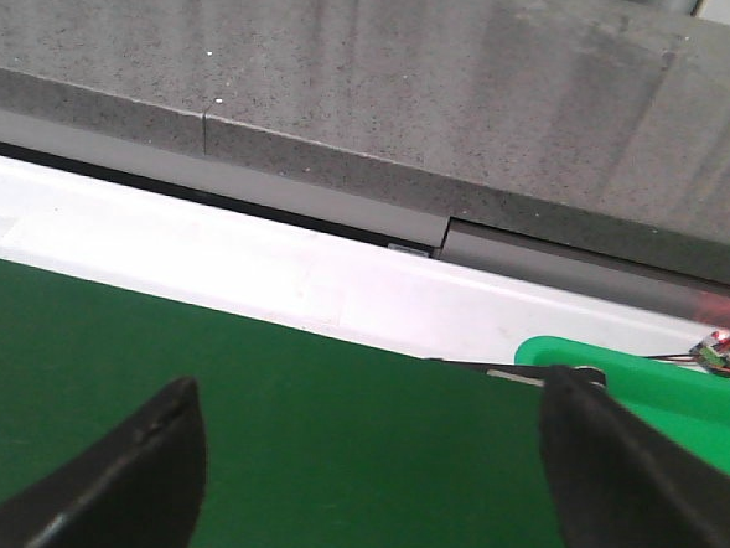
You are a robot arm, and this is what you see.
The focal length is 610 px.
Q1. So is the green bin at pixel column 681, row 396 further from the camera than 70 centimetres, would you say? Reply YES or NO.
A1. NO

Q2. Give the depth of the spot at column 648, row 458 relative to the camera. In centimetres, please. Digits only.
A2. 8.2

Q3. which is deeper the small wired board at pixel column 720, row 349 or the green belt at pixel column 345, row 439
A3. small wired board

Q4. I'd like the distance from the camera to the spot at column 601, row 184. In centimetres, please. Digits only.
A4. 52.8

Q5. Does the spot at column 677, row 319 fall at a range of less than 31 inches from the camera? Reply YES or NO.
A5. YES

